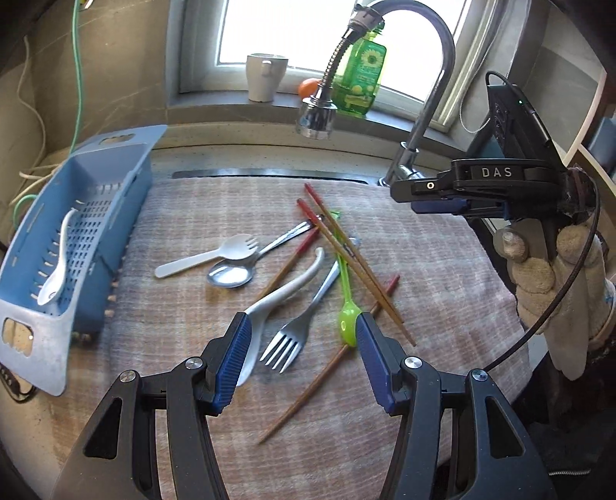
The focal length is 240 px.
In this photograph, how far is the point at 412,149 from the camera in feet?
1.16

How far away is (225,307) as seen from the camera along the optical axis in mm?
203

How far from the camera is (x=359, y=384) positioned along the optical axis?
0.18 meters

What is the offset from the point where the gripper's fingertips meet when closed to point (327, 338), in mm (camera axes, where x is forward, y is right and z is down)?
(75, 22, 40)

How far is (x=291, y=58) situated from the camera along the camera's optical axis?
417 mm

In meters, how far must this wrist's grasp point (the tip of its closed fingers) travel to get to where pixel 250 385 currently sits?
0.09

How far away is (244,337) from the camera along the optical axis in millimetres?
108

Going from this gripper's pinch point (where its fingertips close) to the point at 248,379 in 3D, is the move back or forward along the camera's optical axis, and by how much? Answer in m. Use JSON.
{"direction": "forward", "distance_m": 0.039}

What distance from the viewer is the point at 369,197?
346 mm

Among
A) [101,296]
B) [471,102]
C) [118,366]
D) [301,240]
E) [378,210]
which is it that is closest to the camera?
[118,366]

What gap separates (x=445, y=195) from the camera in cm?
14.6

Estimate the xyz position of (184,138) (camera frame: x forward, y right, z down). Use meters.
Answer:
(0.386, -0.237, -0.235)

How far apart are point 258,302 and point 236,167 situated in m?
0.28

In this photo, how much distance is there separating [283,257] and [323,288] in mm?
55

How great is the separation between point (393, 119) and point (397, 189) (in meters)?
0.48

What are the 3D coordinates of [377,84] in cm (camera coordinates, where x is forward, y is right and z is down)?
(39.7, 16.1, -37.5)

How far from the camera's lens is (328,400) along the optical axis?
0.560 ft

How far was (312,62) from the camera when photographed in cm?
43.2

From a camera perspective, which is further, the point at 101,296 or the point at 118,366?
the point at 101,296

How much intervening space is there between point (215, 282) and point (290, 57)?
1.777 ft

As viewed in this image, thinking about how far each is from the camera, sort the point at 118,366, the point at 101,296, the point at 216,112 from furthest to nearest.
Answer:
the point at 216,112, the point at 101,296, the point at 118,366

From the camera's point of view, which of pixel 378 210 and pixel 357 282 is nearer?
pixel 357 282

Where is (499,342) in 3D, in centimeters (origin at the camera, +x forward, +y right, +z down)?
(23.0, 27.2, 12.0)

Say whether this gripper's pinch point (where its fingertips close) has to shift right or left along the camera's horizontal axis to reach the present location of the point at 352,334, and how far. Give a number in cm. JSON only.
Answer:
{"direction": "right", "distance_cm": 4.3}

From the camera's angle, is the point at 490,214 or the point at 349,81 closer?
the point at 490,214

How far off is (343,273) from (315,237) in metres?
0.06

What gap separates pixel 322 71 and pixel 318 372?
62.2cm
